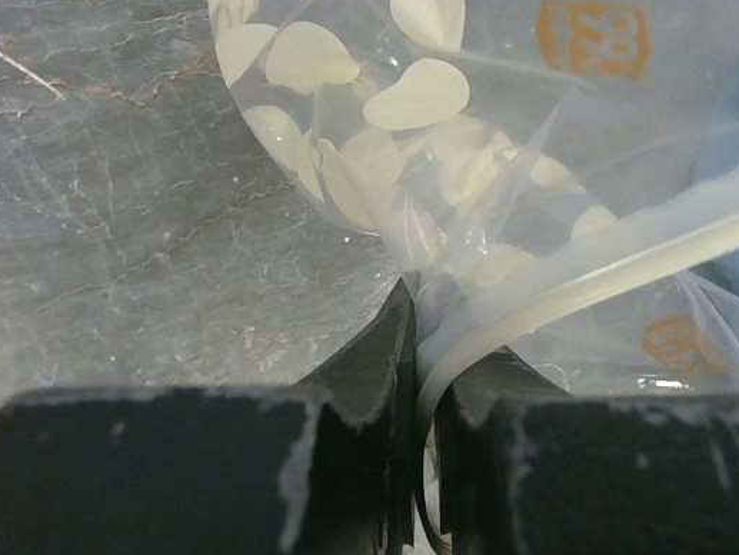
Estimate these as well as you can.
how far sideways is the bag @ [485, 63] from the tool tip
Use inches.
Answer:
Right: 1.4 in
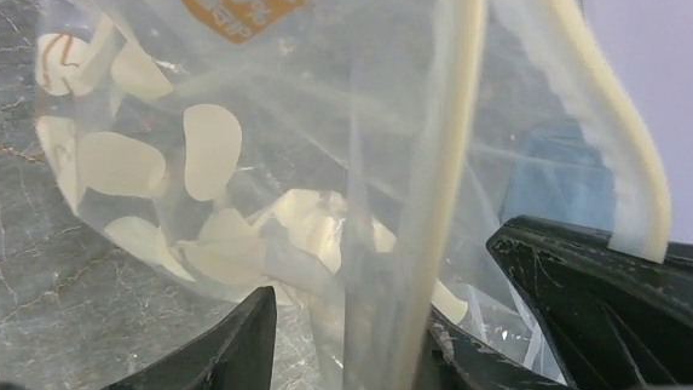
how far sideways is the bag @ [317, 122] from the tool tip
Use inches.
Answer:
Left: 0.5 in
